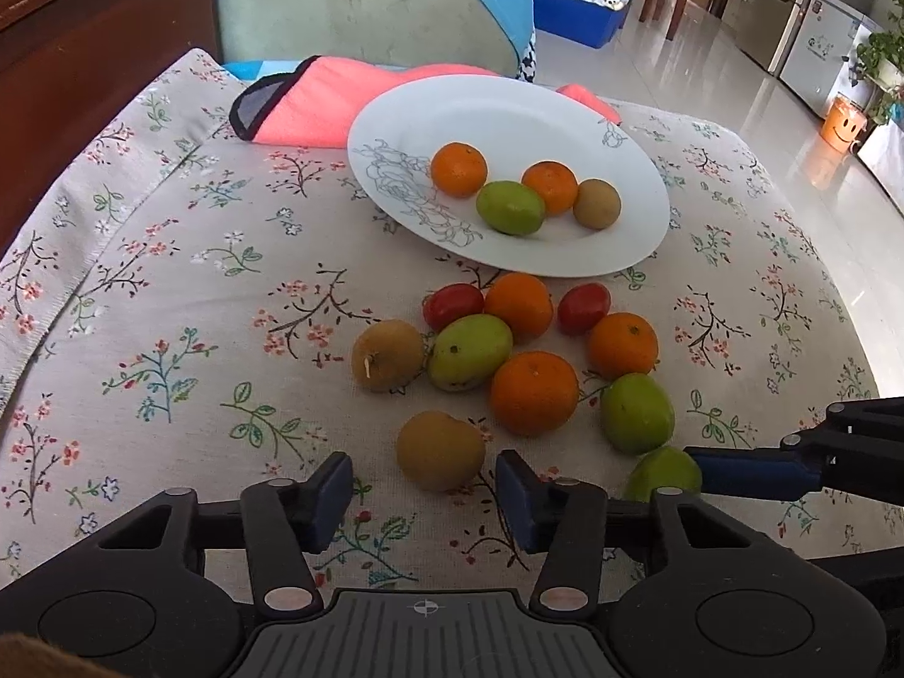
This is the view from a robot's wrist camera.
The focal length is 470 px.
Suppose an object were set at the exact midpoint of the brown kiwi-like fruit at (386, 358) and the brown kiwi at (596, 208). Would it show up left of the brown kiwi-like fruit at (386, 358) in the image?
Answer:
no
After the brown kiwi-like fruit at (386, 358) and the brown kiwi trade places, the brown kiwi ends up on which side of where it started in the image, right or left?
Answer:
left
